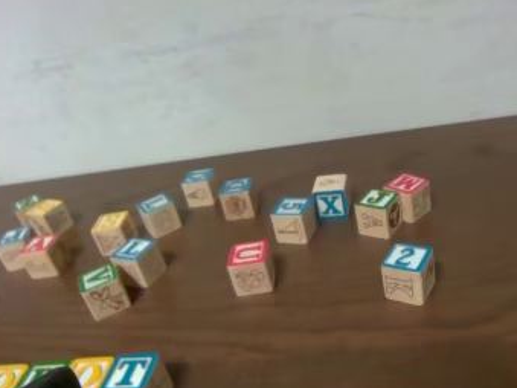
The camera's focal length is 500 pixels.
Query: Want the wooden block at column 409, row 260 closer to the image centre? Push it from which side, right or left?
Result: right
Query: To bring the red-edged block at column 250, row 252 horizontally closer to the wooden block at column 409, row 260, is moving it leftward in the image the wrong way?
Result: yes
